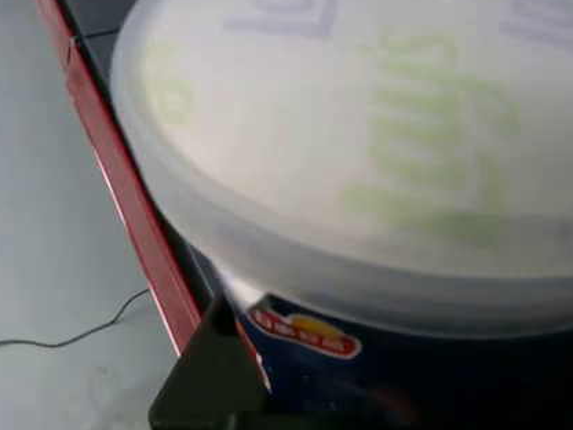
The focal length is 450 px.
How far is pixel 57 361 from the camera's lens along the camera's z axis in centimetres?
116.1

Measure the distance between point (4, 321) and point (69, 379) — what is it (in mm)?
245

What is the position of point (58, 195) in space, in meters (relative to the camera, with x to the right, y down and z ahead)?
(-0.649, -0.057, 1.415)

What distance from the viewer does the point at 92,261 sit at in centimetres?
130.2

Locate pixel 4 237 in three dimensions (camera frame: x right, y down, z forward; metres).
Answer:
(-0.770, 0.064, 1.373)

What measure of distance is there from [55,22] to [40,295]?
94.9 cm

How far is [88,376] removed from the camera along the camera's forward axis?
1127 mm

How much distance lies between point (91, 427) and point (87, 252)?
0.46 meters

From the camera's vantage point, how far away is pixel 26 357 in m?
1.18

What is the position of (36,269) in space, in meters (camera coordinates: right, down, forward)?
(-0.654, 0.145, 1.305)

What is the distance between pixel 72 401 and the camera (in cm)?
110.0

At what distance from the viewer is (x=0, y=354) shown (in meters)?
1.19

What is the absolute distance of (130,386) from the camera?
1.10 meters

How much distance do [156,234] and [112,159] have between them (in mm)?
98

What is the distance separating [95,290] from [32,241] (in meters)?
0.26

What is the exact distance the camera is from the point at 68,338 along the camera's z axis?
1.18m

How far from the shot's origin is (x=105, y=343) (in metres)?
1.17
